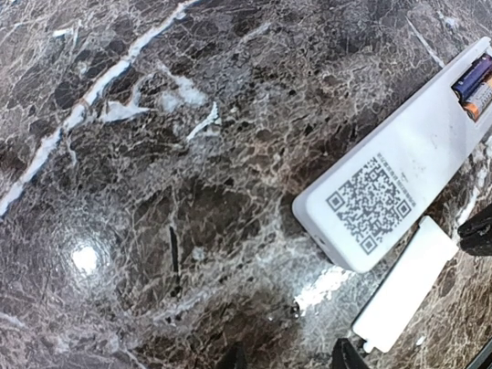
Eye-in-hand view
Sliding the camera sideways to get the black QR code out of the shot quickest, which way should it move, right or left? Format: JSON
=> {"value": "left"}
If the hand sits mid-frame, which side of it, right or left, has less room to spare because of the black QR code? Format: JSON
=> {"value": "right"}
